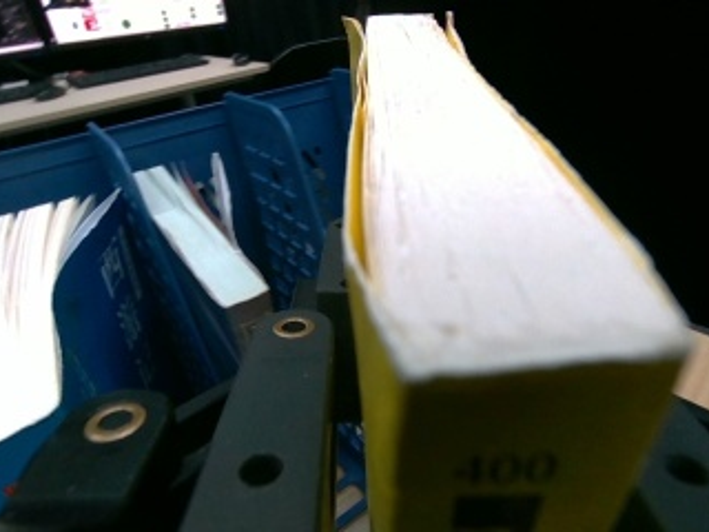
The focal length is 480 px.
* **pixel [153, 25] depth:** 1748 millimeters
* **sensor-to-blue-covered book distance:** 163 millimeters
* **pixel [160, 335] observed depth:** 300 millimeters
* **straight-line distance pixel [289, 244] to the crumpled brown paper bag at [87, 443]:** not in this picture
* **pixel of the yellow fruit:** not in this picture
